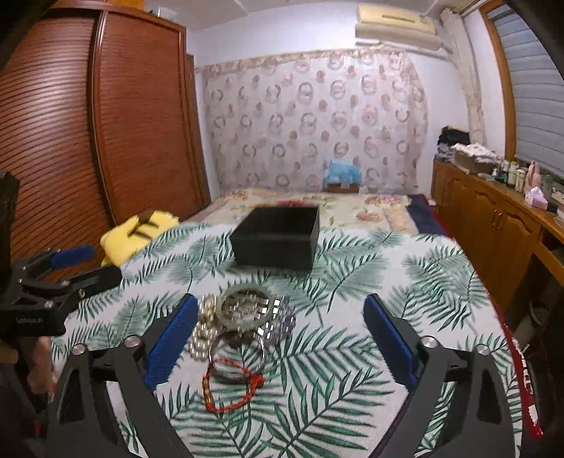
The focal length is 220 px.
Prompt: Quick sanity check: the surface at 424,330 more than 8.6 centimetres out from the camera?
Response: yes

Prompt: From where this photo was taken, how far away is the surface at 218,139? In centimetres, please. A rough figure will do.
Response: About 216 centimetres.

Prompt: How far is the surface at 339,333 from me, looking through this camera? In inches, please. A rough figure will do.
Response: 9 inches from the camera.

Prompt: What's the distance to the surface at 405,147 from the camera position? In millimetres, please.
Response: It's 1737 millimetres away.

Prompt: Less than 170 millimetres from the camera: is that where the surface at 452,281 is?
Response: no

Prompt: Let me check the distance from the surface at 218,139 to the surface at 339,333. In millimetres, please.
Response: That's roughly 2401 millimetres.

